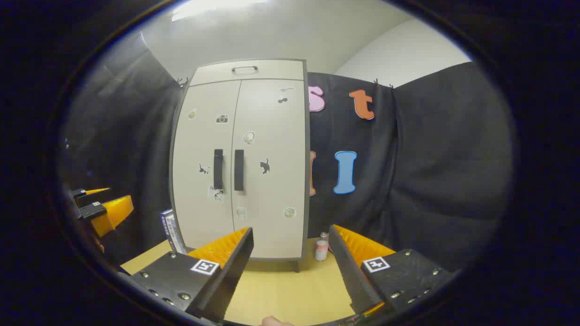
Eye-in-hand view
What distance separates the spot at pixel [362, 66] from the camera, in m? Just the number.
1.27
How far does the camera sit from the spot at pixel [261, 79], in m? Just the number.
0.51
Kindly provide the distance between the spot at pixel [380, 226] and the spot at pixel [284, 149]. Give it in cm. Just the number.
108
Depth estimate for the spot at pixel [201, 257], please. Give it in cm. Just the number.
8
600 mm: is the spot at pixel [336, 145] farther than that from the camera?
yep
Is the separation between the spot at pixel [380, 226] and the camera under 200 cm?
yep
